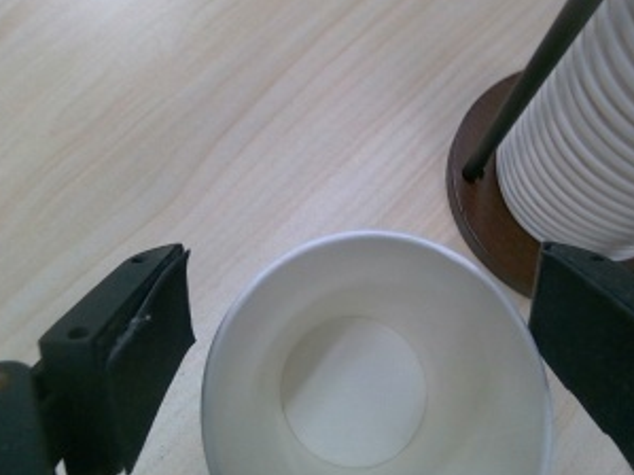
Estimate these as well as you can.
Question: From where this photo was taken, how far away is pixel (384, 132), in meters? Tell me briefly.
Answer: The camera depth at pixel (384, 132) is 0.200 m.

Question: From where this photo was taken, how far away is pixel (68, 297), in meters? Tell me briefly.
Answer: The camera depth at pixel (68, 297) is 0.181 m.

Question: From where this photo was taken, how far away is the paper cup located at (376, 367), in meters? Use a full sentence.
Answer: The camera depth at the paper cup located at (376, 367) is 0.167 m.

